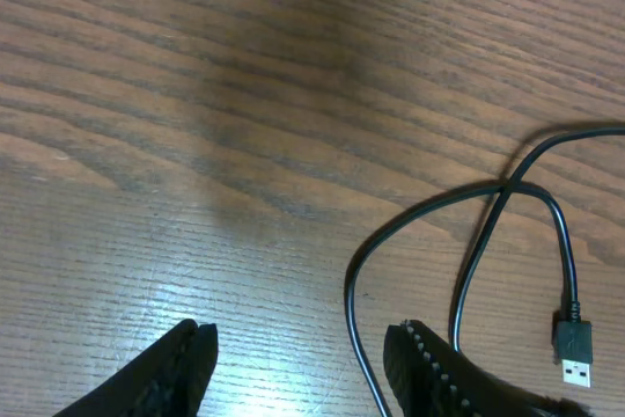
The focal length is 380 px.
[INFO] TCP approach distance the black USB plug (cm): 7.8
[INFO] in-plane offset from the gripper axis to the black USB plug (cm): right: 14.7 / down: 8.1
